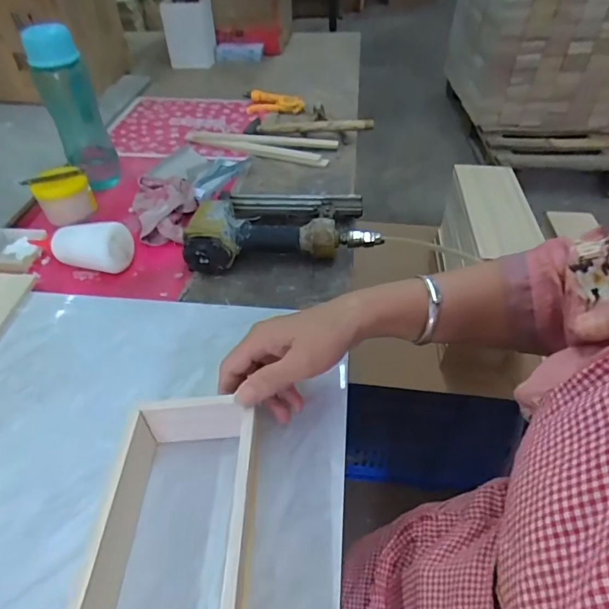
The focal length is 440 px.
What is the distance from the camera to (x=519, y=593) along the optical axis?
18.5 cm

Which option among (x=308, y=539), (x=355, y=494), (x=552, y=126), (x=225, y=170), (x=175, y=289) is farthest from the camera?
(x=552, y=126)

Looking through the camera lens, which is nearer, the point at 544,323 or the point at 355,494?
the point at 544,323

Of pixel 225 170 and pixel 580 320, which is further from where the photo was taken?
pixel 225 170

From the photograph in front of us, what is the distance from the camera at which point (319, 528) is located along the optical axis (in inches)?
13.60

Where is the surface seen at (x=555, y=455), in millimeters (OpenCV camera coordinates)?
(113, 68, 200)

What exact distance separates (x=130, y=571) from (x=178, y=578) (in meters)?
0.037

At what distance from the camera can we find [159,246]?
629mm

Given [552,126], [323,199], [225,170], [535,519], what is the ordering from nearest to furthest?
[535,519] → [323,199] → [225,170] → [552,126]

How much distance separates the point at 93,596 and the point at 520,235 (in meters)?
0.844

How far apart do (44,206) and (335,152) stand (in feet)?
1.633

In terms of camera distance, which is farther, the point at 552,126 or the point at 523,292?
the point at 552,126

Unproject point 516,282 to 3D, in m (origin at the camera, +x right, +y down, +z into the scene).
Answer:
(0.171, -0.018, 0.360)

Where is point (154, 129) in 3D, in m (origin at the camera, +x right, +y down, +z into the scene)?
(-0.313, -0.367, 0.914)

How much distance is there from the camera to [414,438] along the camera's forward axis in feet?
3.075

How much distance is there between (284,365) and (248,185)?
1.545 feet

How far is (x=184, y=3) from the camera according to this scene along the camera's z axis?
112.1 cm

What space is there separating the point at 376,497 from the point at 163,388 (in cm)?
78.1

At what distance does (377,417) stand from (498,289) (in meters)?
0.580

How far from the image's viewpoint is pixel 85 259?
58.4cm

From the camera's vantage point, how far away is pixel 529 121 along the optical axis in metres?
2.085

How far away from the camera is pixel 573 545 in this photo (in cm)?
17.0

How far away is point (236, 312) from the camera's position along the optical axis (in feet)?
1.669
